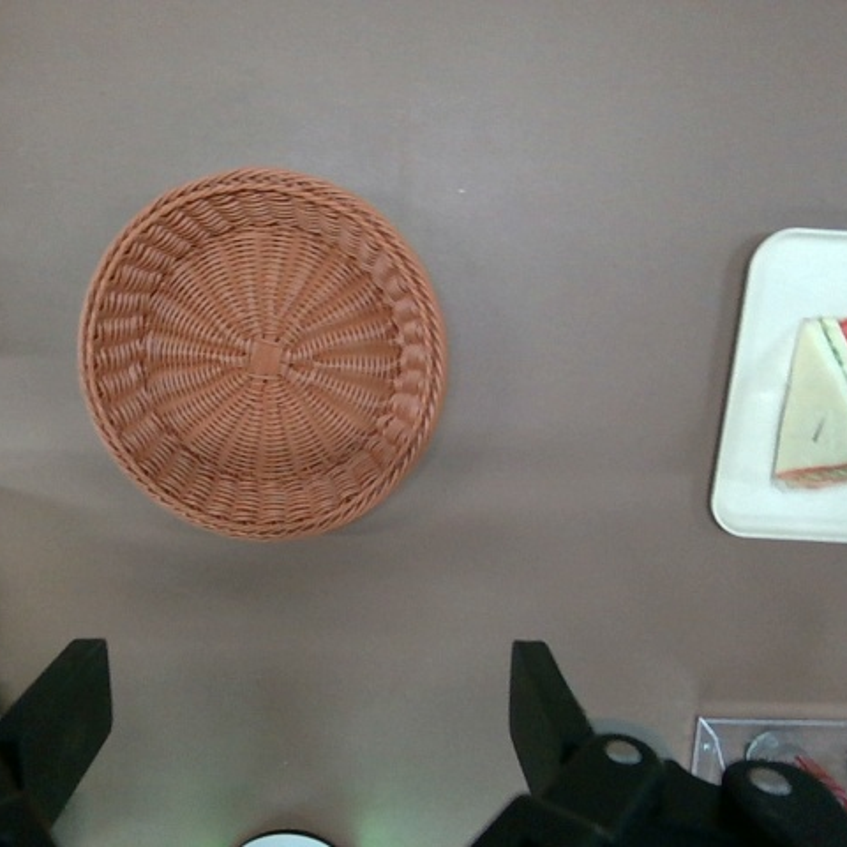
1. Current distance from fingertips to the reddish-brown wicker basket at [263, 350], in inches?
About 17.5 in.
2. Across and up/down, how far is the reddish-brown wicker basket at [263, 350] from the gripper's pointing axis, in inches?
Left by 2.9 in, up by 2.0 in.
